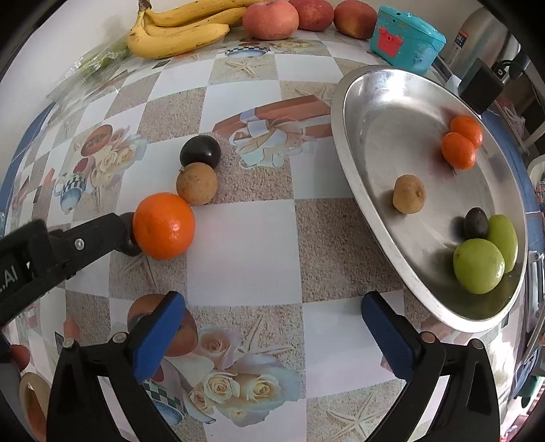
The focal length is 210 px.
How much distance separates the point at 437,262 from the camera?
11.3 centimetres

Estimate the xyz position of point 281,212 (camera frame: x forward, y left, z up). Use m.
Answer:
(0.124, -0.006, 0.013)

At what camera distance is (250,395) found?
0.095 metres

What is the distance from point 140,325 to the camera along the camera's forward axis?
70 millimetres

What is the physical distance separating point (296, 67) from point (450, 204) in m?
0.191

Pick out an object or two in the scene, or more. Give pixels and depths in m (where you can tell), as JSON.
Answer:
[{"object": "small dark fruit", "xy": [476, 223]}, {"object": "brown round fruit", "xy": [197, 184], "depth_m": 0.105}, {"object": "dark plum", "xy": [200, 151], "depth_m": 0.114}, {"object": "table", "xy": [245, 238], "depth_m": 0.120}, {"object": "steel tray", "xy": [347, 163], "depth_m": 0.096}]

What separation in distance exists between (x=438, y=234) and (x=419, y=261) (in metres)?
0.031

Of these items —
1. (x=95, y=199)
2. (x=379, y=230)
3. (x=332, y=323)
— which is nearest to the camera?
(x=379, y=230)

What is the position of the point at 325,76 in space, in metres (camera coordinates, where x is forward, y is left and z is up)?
(0.157, -0.053, 0.154)

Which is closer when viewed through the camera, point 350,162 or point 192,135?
point 350,162

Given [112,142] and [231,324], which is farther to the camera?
[112,142]

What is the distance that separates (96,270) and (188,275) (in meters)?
0.083

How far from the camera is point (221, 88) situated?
5.99 inches

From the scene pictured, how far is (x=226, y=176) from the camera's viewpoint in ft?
0.429

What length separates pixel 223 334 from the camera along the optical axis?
0.349ft

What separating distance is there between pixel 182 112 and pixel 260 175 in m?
0.100

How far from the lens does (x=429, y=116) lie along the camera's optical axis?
14.7 cm

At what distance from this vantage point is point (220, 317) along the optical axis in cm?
10.9
